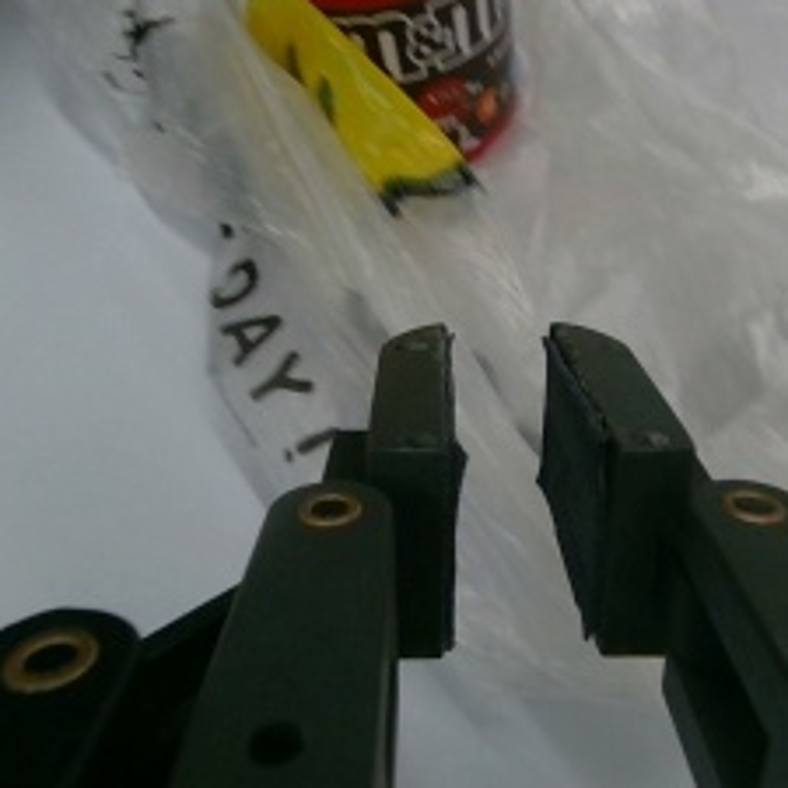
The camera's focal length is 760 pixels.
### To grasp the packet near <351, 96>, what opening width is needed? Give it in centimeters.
1.6cm

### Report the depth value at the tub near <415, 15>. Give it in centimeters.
18.2cm

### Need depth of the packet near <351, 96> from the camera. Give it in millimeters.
169mm

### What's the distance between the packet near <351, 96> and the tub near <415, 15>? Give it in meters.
0.031m

